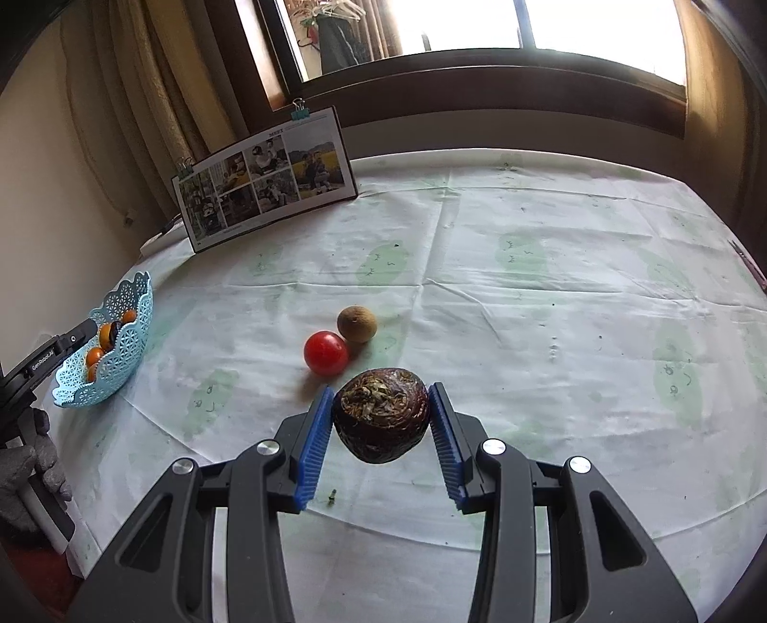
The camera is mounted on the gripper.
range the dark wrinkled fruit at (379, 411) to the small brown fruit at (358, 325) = 95 mm
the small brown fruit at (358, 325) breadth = 27 mm
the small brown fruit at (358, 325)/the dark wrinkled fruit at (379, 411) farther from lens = The small brown fruit
